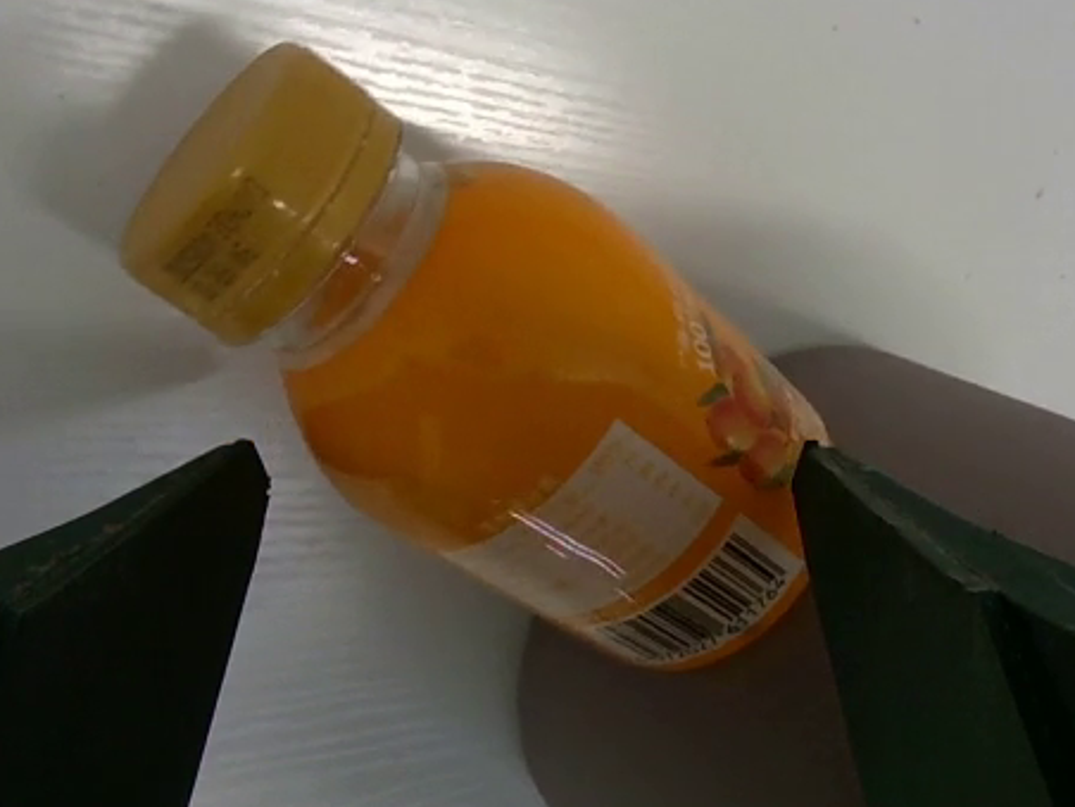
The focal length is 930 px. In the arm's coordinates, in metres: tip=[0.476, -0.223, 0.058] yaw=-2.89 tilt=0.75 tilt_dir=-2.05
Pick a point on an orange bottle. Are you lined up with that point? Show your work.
Orange bottle: at (507, 382)
Going straight down, the gripper lands at: (525, 462)
Gap right in the image ≈ -0.010 m
Gap up in the image ≈ 0.021 m
Image right, in the arm's axes = (cos(yaw), sin(yaw)) = (cos(-2.89), sin(-2.89)) = (-0.969, -0.249)
Image up, in the arm's axes = (-sin(yaw), cos(yaw)) = (0.249, -0.969)
Move = gap right × image right + gap up × image up = -0.010 × (-0.969, -0.249) + 0.021 × (0.249, -0.969) = (0.015, -0.018) m
Target = tip + move = (0.476, -0.223) + (0.015, -0.018) = (0.491, -0.241) m
Length of the move = √(0.015² + (-0.018)²) = 0.023 m
Lined up (within 0.02 m)? 0.023 ≥ 0.02, so no
